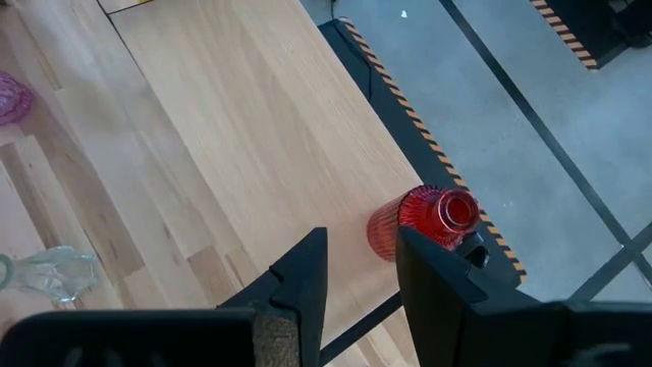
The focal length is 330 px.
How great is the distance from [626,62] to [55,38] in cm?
264.4

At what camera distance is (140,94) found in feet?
1.561

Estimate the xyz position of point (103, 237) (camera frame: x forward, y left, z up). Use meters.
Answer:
(0.419, 0.295, -0.068)

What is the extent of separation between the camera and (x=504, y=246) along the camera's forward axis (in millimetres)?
1462

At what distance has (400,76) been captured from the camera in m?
1.601

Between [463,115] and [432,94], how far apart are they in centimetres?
18.3

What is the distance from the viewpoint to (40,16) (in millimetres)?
475

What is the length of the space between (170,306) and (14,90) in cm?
34.4

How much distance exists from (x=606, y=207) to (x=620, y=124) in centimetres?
52.0

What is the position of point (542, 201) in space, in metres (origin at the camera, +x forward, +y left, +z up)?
(1.570, -1.009, -0.084)

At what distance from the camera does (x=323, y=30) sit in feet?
5.111

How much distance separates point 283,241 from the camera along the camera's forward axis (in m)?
0.319

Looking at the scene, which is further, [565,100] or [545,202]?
[565,100]

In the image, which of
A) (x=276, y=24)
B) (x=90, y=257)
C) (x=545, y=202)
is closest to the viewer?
(x=276, y=24)

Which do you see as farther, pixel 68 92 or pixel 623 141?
pixel 623 141

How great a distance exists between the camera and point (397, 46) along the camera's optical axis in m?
1.644

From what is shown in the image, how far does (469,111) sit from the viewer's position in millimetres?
1624
